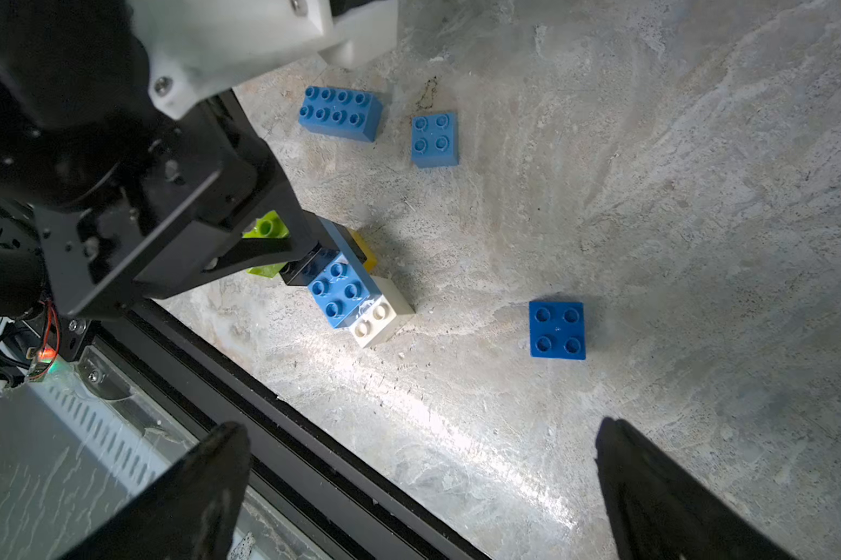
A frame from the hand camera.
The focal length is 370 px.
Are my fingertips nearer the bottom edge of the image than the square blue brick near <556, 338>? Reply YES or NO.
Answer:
YES
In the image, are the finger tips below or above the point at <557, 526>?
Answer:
above
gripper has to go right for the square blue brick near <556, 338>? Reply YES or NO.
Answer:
YES
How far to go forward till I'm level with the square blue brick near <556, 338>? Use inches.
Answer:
4.4 inches
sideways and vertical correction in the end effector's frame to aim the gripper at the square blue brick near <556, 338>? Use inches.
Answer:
right by 3.3 inches, down by 2.6 inches
